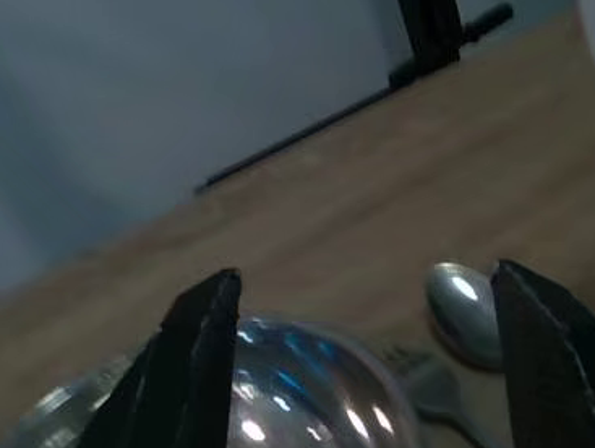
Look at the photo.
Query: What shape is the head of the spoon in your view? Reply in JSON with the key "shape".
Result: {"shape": "oval"}
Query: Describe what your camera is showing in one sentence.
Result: My two dark gripper fingers are above a wooden surface with a shiny rounded metal object, a metal spoon and a fork on it, and a black stand in the background.
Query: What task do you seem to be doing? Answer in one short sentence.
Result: I seem to be reaching towards tableware on a table, perhaps to pick something up.
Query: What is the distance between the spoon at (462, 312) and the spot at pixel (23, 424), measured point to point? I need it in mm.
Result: 196 millimeters
